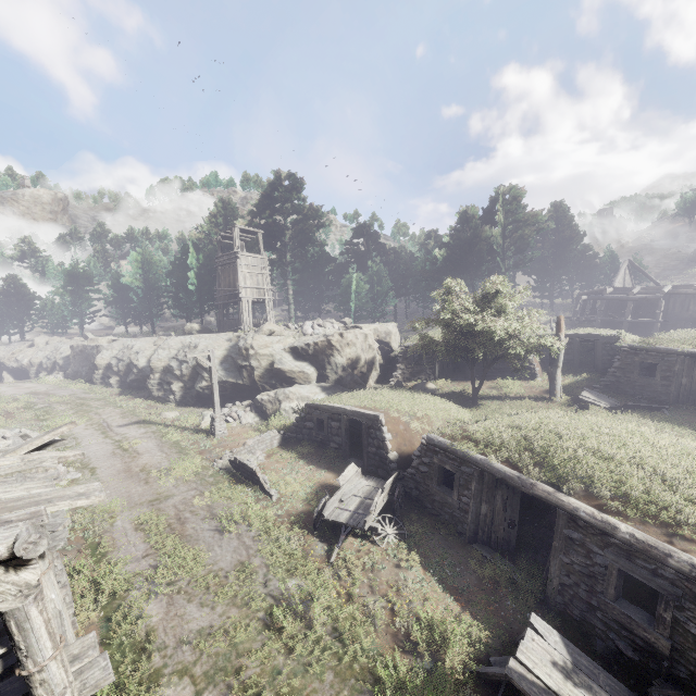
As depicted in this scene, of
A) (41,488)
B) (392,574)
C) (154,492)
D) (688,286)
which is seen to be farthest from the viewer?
(688,286)

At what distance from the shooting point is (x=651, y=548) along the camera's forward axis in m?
7.08

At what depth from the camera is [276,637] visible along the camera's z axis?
796cm

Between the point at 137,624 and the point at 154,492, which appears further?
the point at 154,492

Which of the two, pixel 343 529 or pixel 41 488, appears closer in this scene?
pixel 41 488

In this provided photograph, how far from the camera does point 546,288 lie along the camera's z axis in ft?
177

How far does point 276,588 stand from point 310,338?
1644 centimetres

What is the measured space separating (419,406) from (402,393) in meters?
2.06

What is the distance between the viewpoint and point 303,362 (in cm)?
2320

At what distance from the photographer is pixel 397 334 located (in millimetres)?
31562

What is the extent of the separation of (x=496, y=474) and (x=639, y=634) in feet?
13.5

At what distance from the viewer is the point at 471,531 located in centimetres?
1108

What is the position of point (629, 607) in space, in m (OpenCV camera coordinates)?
(6.12, 5.65, 7.57)

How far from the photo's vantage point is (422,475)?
1292cm

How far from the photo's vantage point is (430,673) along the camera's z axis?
7.34 m

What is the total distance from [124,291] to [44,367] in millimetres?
16725

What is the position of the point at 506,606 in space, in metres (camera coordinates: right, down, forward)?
(4.02, 6.56, 8.84)

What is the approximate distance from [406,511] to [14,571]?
1088cm

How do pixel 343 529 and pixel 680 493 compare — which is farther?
pixel 343 529

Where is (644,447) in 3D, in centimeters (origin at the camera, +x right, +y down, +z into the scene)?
(840, 282, 986)

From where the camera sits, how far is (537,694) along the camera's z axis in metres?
6.45

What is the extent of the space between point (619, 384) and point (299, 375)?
18.8 metres

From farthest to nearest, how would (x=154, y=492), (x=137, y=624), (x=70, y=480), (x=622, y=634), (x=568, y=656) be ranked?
(x=70, y=480), (x=154, y=492), (x=137, y=624), (x=622, y=634), (x=568, y=656)
